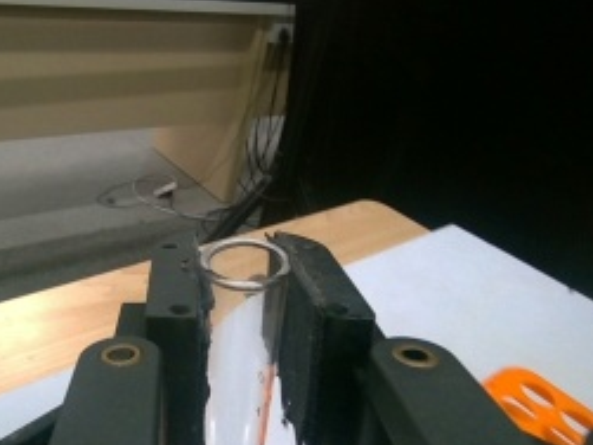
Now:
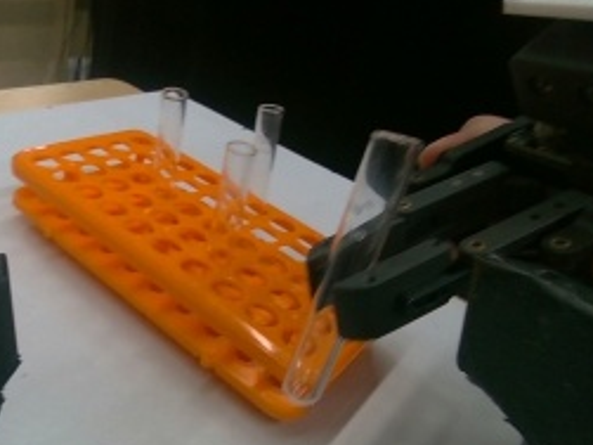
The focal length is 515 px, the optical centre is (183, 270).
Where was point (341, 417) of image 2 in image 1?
out of view
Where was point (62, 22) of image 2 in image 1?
[248, 85]
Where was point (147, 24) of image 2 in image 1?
[349, 93]
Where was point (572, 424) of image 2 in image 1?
on the gripper
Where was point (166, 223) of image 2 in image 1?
out of view
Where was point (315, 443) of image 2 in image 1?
out of view
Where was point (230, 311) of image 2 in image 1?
out of view
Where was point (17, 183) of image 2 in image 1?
hidden
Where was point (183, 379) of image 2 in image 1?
out of view
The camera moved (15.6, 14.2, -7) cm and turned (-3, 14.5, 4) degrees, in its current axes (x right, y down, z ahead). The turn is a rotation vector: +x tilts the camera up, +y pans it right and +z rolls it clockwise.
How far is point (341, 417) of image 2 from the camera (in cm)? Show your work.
Same point in image 1: out of view, so can't triangulate
Estimated depth ≈ 28.2 cm
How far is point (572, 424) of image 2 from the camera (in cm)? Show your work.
Same point in image 1: it moves with the camera, so can't triangulate
Estimated depth ≈ 7.0 cm
